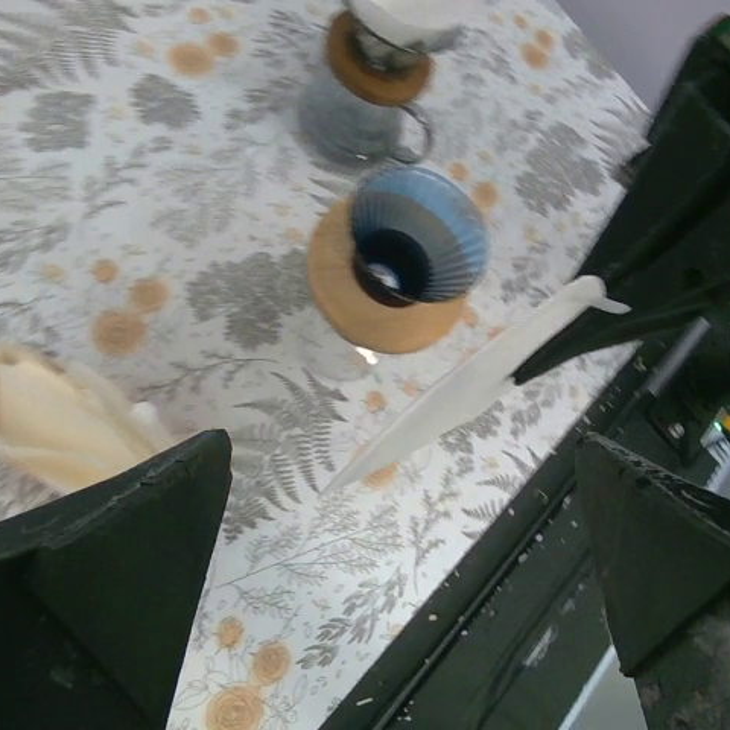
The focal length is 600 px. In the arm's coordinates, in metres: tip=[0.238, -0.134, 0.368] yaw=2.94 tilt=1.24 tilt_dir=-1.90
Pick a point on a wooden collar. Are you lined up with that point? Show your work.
Wooden collar: at (371, 92)
Where the gripper would land if lowered vertically: (242, 542)
Offset right in the image ≈ 0.057 m
Offset up in the image ≈ 0.368 m
Image right, in the arm's axes = (cos(yaw), sin(yaw)) = (cos(2.94), sin(2.94)) = (-0.980, 0.200)
Image up, in the arm's axes = (-sin(yaw), cos(yaw)) = (-0.200, -0.980)
Move = offset right · image right + offset up · image up = 0.057 · (-0.980, 0.200) + 0.368 · (-0.200, -0.980) = (-0.129, -0.349) m
Goal = tip + move = (0.238, -0.134) + (-0.129, -0.349) = (0.109, -0.483) m
Distance to move = √((-0.129)² + (-0.349)²) = 0.372 m
Lined up (within 0.02 m)? 0.372 ≥ 0.02, so no
